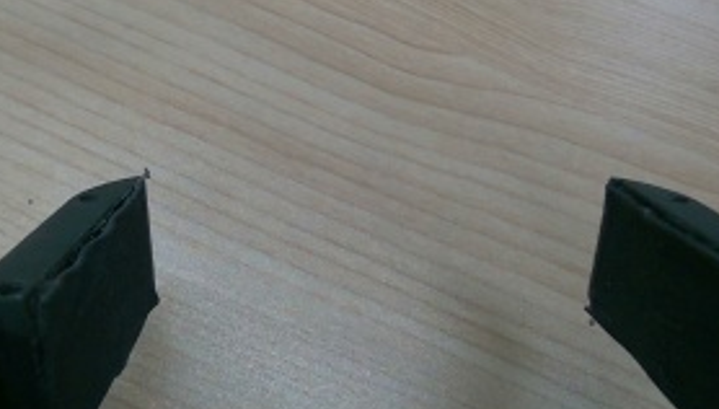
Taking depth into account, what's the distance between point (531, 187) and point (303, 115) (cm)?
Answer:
about 6.3 centimeters
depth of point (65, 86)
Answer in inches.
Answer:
about 5.4 inches
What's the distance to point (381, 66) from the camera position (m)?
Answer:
about 0.160 meters
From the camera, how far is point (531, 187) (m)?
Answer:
about 0.151 meters
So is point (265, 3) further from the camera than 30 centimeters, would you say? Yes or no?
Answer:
no
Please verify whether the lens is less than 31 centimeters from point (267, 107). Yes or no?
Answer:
yes
